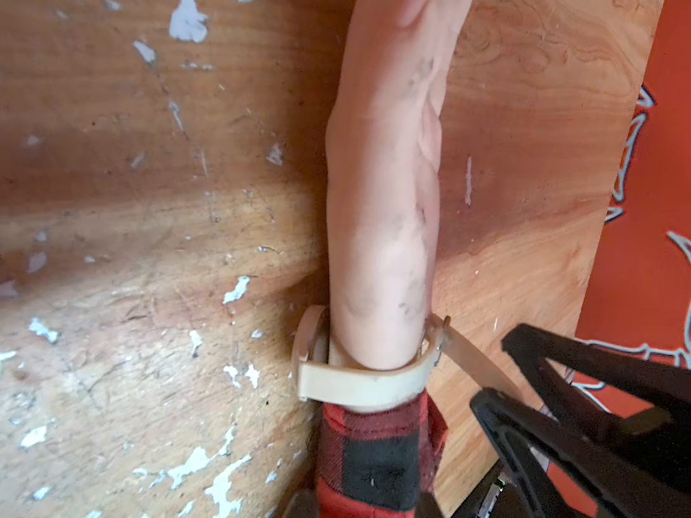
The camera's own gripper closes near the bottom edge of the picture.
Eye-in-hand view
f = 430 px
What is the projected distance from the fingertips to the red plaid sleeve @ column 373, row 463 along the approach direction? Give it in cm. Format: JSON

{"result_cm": 6.0}

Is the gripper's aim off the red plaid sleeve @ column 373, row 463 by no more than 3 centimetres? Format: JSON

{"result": false}

